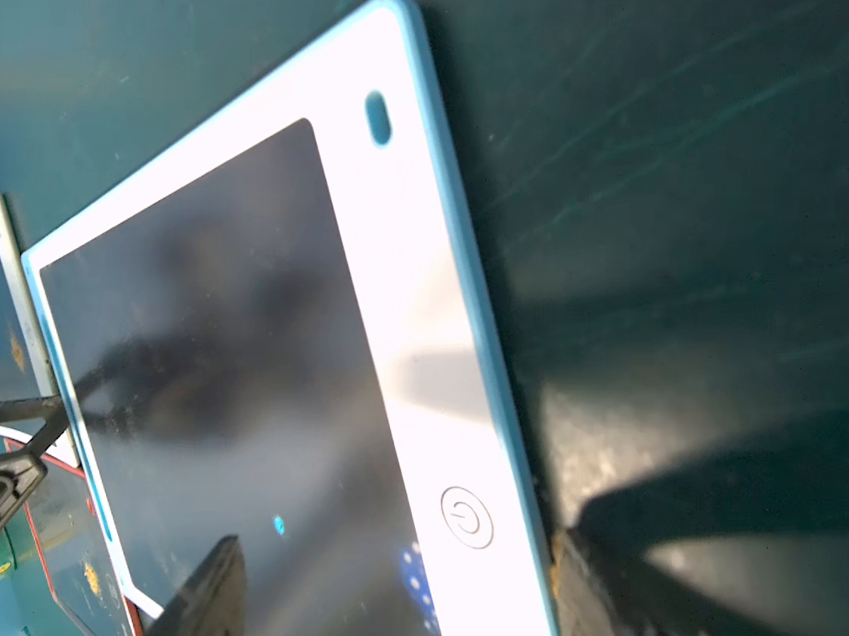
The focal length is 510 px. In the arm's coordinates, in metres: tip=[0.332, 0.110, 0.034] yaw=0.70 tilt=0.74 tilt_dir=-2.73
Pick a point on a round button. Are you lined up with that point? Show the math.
Round button: at (466, 517)
Going straight down, the gripper lands at: (450, 521)
Offset right in the image ≈ 0.004 m
Offset up in the image ≈ 0.003 m
Image right, in the arm's axes = (cos(yaw), sin(yaw)) = (cos(0.70), sin(0.70)) = (0.765, 0.644)
Image up, in the arm's axes = (-sin(yaw), cos(yaw)) = (-0.644, 0.765)
Move = offset right × image right + offset up × image up = 0.004 × (0.765, 0.644) + 0.003 × (-0.644, 0.765) = (0.001, 0.005) m
New position = tip + move = (0.332, 0.110) + (0.001, 0.005) = (0.333, 0.115) m
Length of the move = √(0.001² + 0.005²) = 0.005 m
Lined up (within 0.02 m)? 0.005 < 0.02, so yes
